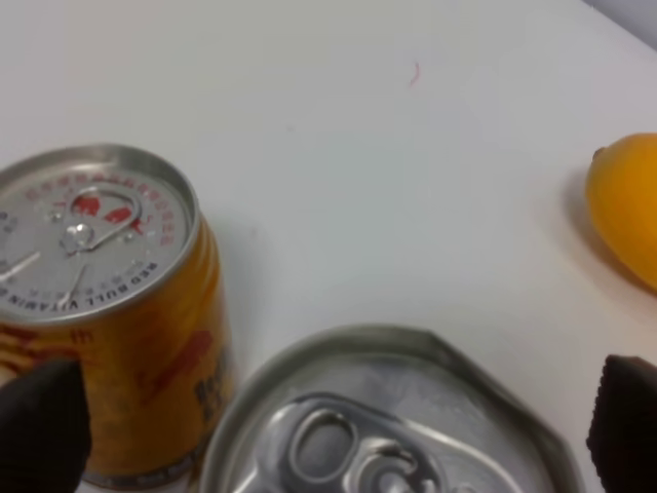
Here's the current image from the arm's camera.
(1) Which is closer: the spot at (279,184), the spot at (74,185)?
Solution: the spot at (74,185)
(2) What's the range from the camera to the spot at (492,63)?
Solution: ~0.380 m
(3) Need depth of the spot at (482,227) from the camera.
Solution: ~0.275 m
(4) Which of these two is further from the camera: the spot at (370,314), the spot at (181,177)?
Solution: the spot at (370,314)
